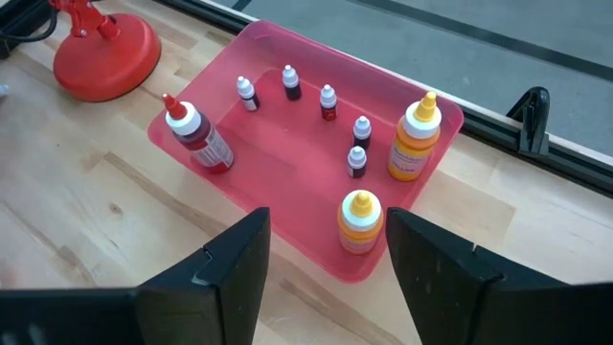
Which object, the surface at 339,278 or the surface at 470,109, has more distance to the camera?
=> surface at 470,109
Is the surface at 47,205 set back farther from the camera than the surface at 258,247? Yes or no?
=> yes
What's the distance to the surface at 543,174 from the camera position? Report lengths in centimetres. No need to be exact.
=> 31
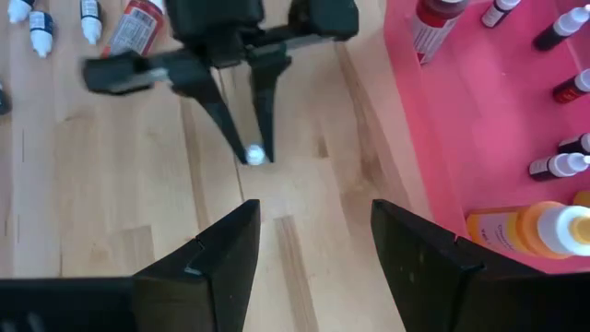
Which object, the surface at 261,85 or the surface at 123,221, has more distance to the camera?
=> surface at 123,221
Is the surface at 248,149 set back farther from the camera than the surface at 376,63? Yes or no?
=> no
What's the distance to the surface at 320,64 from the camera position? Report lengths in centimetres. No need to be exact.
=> 30
